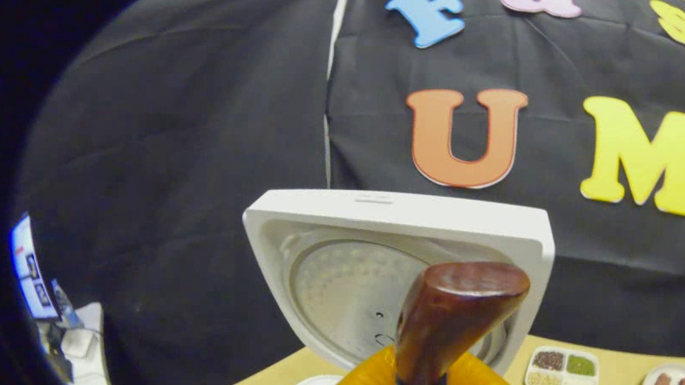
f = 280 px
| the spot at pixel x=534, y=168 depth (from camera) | 0.527 m |
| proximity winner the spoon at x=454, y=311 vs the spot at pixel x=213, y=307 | the spoon at x=454, y=311 |
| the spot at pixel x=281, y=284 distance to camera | 0.230 m |
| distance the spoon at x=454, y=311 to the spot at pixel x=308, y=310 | 0.208 m |
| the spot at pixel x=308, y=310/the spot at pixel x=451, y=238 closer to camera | the spot at pixel x=451, y=238 |
